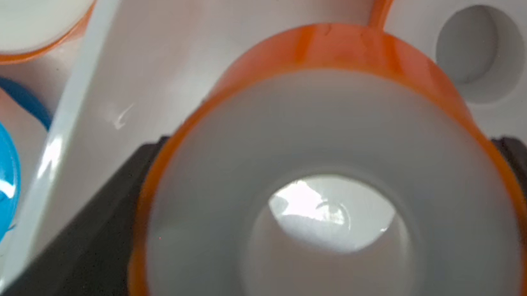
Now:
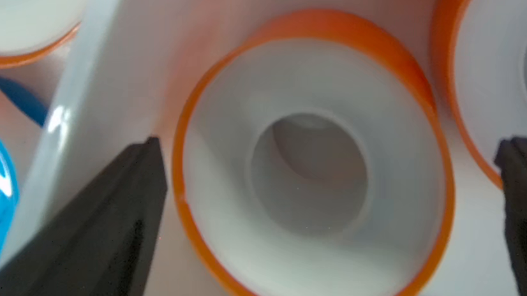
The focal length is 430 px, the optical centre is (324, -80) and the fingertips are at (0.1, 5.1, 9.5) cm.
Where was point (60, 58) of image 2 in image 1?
[55, 59]
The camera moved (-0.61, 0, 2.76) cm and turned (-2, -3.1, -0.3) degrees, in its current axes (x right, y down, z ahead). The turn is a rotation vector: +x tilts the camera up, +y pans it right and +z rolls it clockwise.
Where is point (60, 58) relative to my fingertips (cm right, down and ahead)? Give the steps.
In image 1: (55, 59)
Lens distortion: small
Corrected for the turn = (55, 59) rotated by (2, 3.1, 0.3) degrees = (88, 37)
Parallax in x = 88 - 60 = 28 px
Pixels from centre = 88 - 324 = -236 px
Depth = (focal length * move right - pixels from centre * move ahead) / parallax = (430 * (-0.61) - (-236) * 2.76) / 28 = (-262.3 - (-651.36)) / 28 = 389.06 / 28 = 13.9 cm
Right of the camera: about -8.6 cm
Down from the camera: about 4.2 cm
Offset = (right, down, depth) - fingertips = (-8.6, 4.2, 13.9) - (0.1, 5.1, 9.5) = (-8.7, -0.9, 4.4) cm
Between the fingers? no
